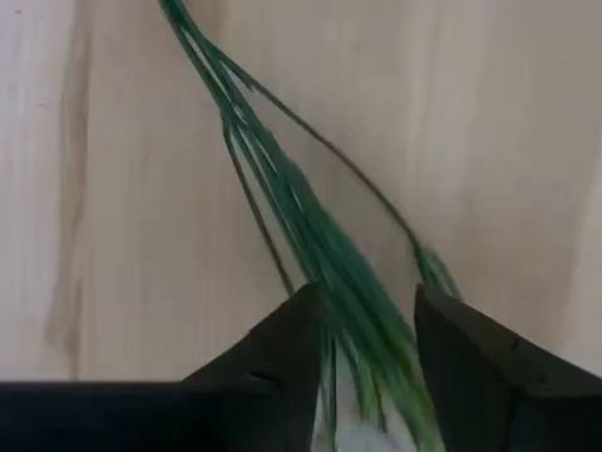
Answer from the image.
A string stretched from the point at column 369, row 327 to the point at column 366, row 339 would measure 0.005 m.
The depth of the point at column 366, row 339 is 0.142 m.
The point at column 228, row 187 lies at roughly 0.145 m from the camera.
Measured point to point, the point at column 79, row 84 and the point at column 353, row 80 are 0.096 m apart.
The z-distance from the camera to the point at column 79, row 84 is 0.148 m.
From the viewpoint of this photo, the point at column 353, row 80 is 0.139 m away.
Between the point at column 69, row 91 and the point at column 69, row 55, the distance is 0.012 m.
